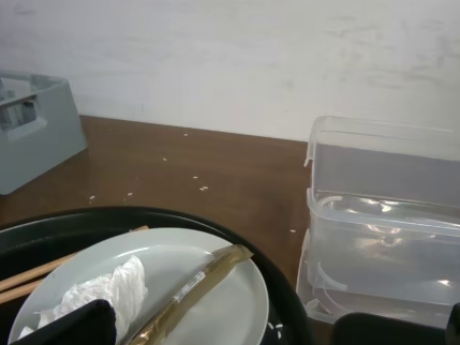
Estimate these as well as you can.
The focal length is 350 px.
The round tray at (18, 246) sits 14.2 inches from the gripper's fingertips.
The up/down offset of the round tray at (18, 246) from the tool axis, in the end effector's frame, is 4.8 inches down.
